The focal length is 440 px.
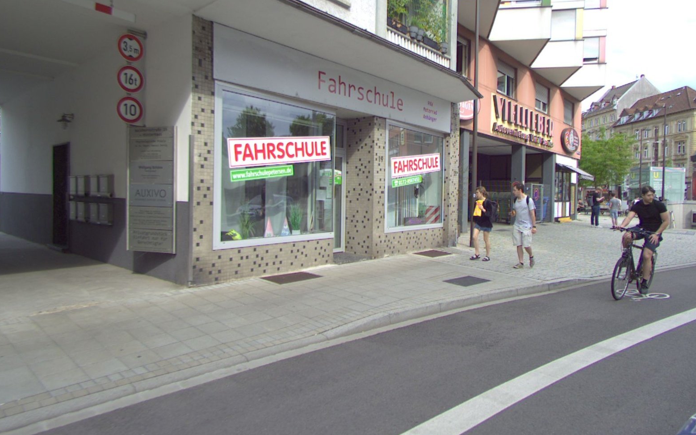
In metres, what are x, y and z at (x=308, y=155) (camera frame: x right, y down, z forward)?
(-0.72, -1.09, 8.05)

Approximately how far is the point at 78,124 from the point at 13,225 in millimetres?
5919

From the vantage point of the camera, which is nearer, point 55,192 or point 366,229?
point 366,229

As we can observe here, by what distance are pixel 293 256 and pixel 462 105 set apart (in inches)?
363

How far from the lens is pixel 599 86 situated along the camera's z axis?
23342mm

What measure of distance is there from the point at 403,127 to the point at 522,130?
9747mm

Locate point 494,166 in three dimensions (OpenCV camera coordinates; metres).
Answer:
(8.36, -2.78, 25.09)

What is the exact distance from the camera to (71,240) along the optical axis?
31.7ft

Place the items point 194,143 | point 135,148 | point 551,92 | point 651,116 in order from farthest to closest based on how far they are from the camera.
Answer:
point 651,116
point 551,92
point 135,148
point 194,143

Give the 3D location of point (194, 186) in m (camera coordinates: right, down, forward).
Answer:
(-2.18, -0.42, 6.29)

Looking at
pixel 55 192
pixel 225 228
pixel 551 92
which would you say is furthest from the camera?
pixel 551 92

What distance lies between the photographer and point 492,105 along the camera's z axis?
1666cm

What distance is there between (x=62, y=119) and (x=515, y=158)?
17.2 m

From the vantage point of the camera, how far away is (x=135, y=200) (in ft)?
22.1

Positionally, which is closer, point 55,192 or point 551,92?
point 55,192

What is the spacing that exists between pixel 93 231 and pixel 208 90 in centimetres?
436

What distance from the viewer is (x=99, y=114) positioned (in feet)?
27.9

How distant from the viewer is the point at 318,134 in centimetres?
820

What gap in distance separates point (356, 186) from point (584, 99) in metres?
22.6

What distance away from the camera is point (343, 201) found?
9.81 m

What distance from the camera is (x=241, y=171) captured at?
691 centimetres

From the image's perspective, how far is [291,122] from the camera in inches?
341

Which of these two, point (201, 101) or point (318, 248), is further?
point (318, 248)
